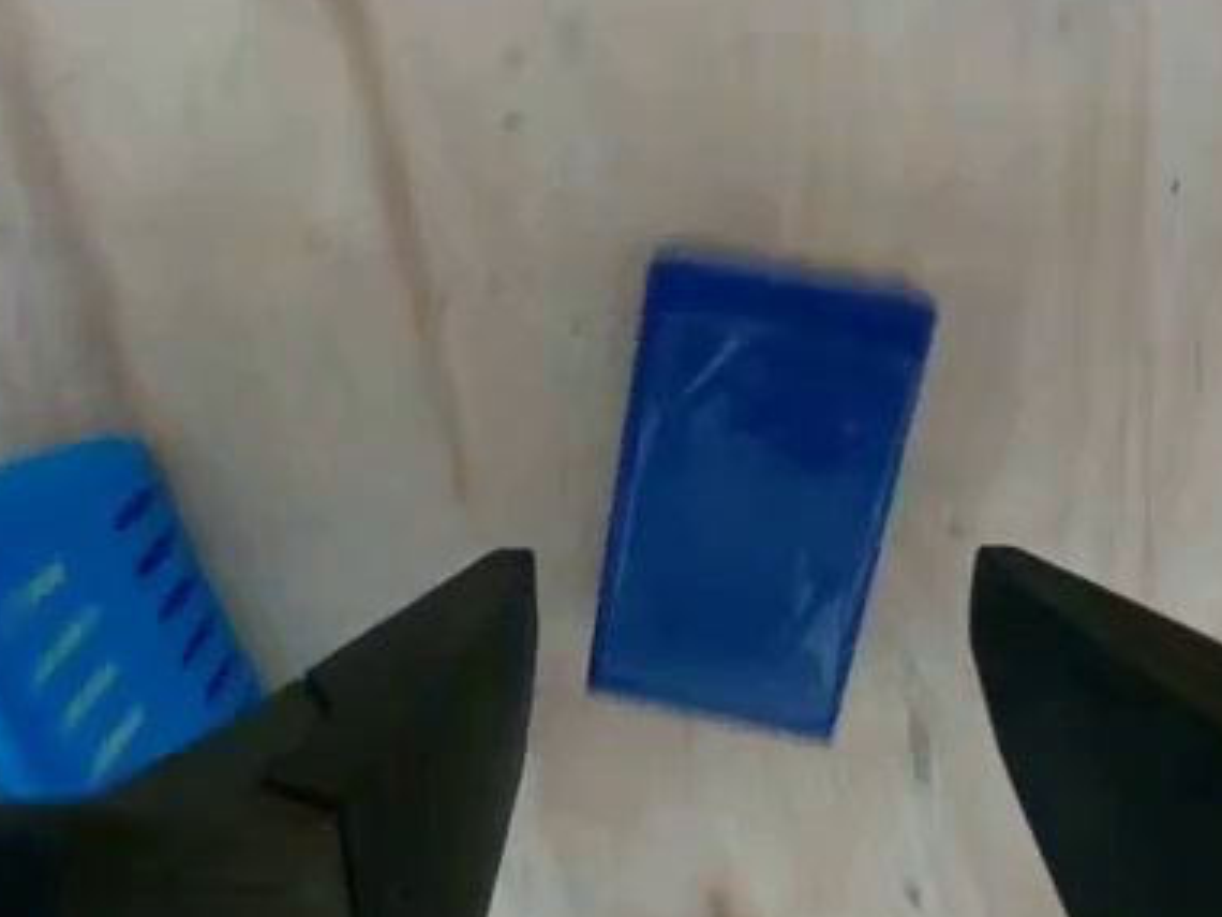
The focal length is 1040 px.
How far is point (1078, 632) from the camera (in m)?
0.083
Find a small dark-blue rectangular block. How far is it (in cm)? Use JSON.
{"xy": [779, 361], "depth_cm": 12.2}
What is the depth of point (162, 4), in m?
0.134
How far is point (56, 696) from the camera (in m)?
0.115
